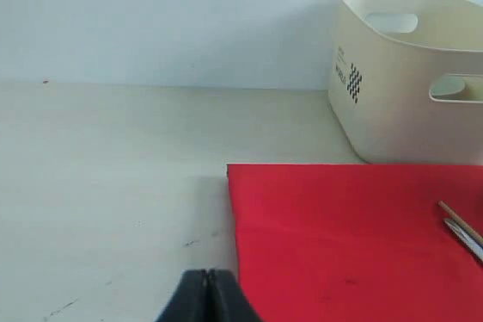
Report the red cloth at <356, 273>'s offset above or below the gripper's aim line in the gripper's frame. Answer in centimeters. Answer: down 11.3 centimeters
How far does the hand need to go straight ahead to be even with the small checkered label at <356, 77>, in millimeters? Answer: 412 millimeters
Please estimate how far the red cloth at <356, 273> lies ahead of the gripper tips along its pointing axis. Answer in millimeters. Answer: 196 millimeters
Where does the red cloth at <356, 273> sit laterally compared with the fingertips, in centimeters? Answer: right 11.9 centimeters
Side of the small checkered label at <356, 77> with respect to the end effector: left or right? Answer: right
